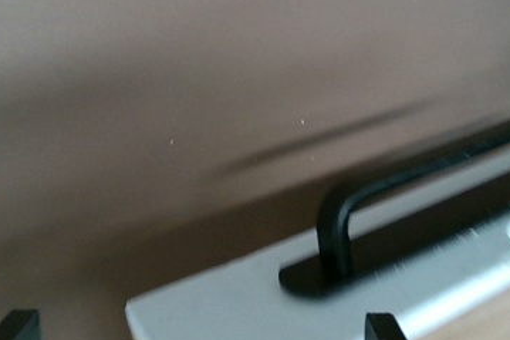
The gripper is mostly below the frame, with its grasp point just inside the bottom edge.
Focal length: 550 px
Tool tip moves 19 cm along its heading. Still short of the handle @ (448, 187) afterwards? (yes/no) no
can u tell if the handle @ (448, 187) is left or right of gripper Right, as far as I can tell.
